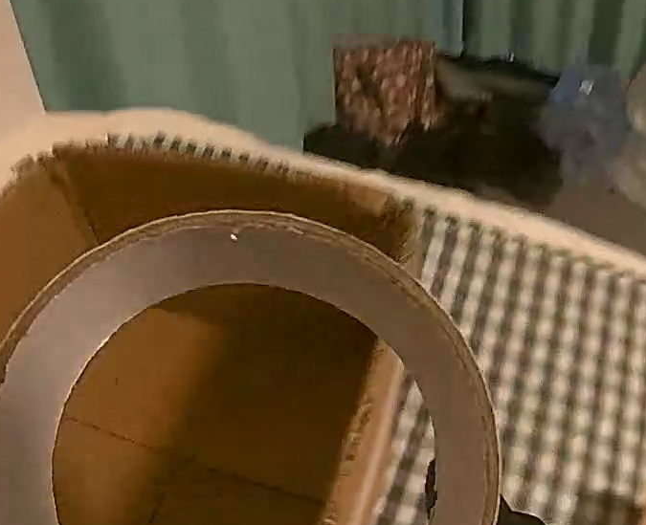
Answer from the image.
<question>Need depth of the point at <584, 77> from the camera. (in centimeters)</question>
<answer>150.7 cm</answer>
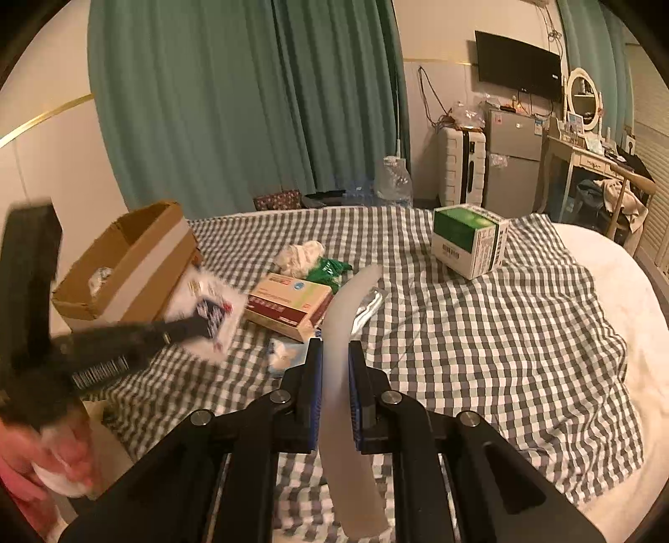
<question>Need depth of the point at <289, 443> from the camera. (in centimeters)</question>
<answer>6.2 cm</answer>
